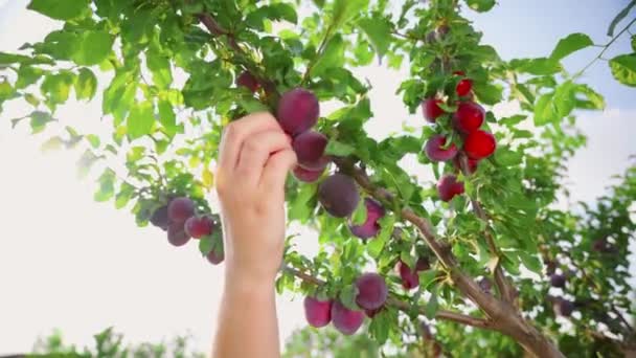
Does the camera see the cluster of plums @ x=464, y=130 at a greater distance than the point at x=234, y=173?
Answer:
yes
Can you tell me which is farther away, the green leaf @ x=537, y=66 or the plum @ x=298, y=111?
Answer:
the green leaf
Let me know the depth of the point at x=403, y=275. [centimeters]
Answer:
71.8cm
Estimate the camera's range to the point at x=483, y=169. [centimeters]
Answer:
61.6cm
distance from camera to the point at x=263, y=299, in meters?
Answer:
0.365m
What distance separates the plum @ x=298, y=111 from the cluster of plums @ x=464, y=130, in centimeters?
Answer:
21.9cm
